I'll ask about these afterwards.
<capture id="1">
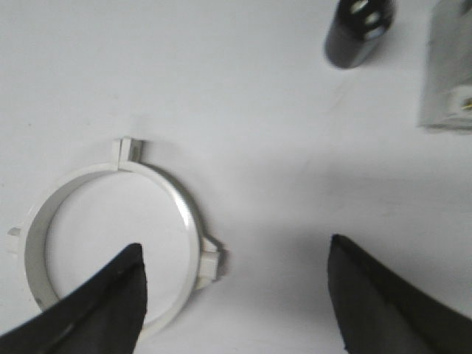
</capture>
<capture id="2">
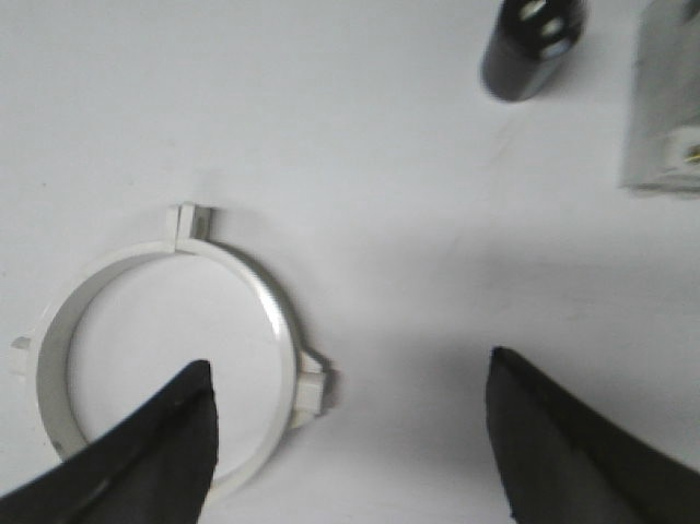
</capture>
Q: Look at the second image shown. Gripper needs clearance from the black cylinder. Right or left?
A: left
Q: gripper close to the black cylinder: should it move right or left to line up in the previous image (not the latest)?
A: right
